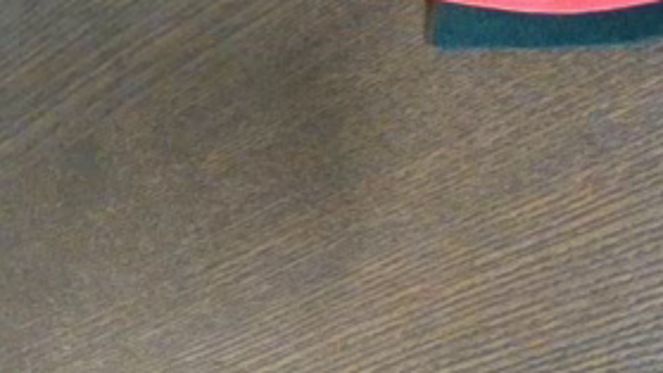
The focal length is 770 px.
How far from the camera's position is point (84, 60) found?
0.276 meters

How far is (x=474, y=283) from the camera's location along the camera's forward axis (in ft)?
0.740

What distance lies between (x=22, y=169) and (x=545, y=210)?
18.8cm

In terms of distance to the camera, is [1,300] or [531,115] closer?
[531,115]

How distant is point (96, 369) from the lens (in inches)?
10.71

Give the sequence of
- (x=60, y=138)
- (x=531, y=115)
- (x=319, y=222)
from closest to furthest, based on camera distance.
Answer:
(x=531, y=115)
(x=319, y=222)
(x=60, y=138)

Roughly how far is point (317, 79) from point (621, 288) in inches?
4.30

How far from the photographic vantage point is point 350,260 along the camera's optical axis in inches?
9.42

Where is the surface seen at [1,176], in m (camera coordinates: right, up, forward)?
(-0.125, 0.003, 0.289)

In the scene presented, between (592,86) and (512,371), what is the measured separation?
3.29 inches

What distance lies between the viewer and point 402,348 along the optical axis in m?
0.233

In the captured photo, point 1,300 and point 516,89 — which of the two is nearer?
point 516,89

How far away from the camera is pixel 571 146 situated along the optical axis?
217 millimetres

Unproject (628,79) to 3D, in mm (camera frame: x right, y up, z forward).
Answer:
(81, 29, 212)

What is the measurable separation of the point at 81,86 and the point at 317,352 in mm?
127

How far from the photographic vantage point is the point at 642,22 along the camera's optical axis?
8.11 inches

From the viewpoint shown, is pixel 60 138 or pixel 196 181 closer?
pixel 196 181

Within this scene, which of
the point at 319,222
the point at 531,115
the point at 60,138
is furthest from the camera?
the point at 60,138

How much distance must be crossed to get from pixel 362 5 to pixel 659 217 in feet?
0.347

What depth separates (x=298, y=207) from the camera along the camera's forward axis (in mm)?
246

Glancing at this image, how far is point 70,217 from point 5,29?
76 millimetres

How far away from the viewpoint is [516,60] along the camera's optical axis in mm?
223

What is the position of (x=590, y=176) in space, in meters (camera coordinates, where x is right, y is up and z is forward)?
(0.072, 0.002, 0.215)
